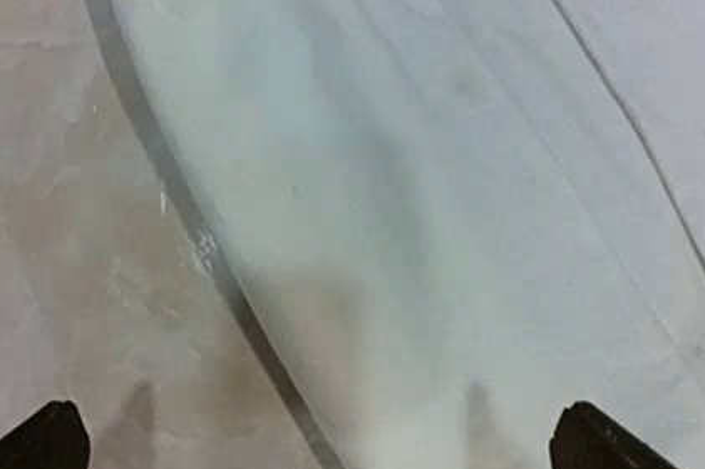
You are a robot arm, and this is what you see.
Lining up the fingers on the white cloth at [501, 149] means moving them 2.2 inches right and 0.6 inches up.
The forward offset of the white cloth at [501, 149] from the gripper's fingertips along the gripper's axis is 3.8 inches.
